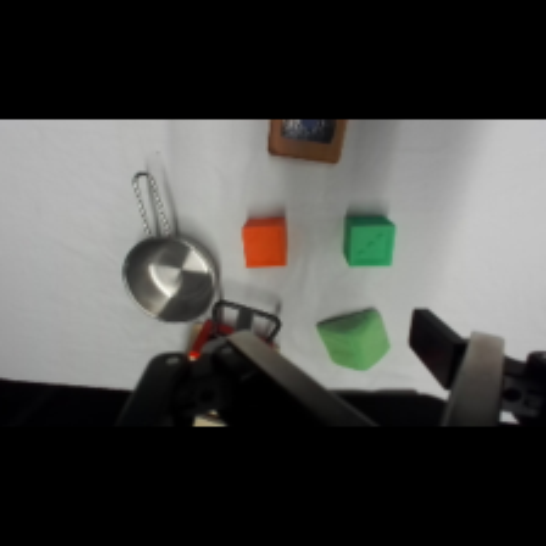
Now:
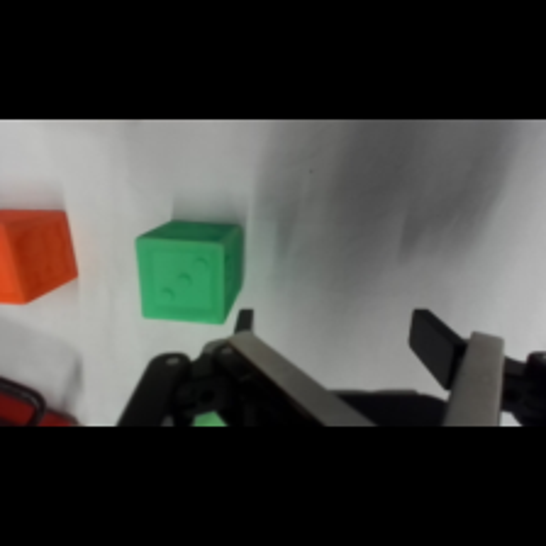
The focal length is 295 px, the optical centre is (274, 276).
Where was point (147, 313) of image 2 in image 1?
[351, 263]
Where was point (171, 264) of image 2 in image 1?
[366, 238]
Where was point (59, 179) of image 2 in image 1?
[285, 200]
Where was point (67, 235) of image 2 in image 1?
[286, 230]
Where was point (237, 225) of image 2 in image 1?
[381, 217]
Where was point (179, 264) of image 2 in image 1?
[369, 237]
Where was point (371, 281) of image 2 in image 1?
[452, 241]
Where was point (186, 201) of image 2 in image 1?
[353, 206]
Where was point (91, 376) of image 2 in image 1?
[285, 311]
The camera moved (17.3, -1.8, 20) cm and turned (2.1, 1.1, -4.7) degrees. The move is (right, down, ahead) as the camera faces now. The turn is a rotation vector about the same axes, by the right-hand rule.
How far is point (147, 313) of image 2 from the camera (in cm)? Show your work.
Same point in image 1: (351, 263)
Lens distortion: small
With the camera's turn undone = (351, 263) rotated by (-2.1, -1.1, 4.7) degrees = (345, 280)
Parallax in x = 345 - 147 = 198 px
Pixels from centre = 345 - 274 = 71 px
Depth = (focal length * move right - pixels from centre * move ahead) / parallax = (295 * 17.3 - 71 * 20) / 198 = (5103.5 - 1420) / 198 = 3683.5 / 198 = 18.6 cm
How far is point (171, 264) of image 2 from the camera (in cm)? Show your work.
Same point in image 1: (366, 238)
Lens distortion: small
With the camera's turn undone = (366, 238) rotated by (-2.1, -1.1, 4.7) degrees = (362, 256)
Parallax in x = 362 - 171 = 191 px
Pixels from centre = 362 - 274 = 88 px
Depth = (focal length * move right - pixels from centre * move ahead) / parallax = (295 * 17.3 - 88 * 20) / 191 = (5103.5 - 1760) / 191 = 3343.5 / 191 = 17.5 cm
